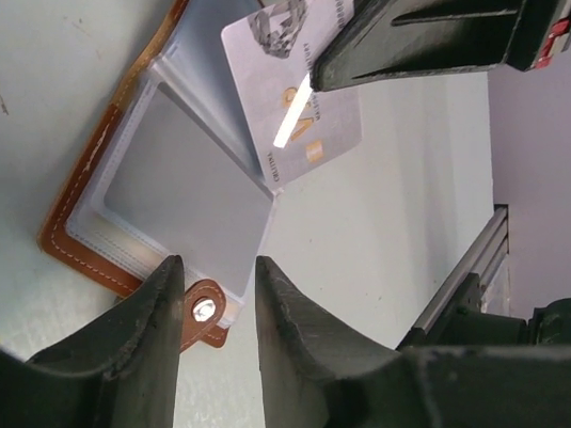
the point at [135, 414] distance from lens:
6.3cm
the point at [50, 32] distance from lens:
14.0cm
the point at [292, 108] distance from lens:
19.7cm
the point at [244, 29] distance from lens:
16.4cm
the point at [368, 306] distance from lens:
34.9cm
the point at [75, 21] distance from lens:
14.7cm
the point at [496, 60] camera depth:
20.5cm
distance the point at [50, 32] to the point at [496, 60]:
17.7cm
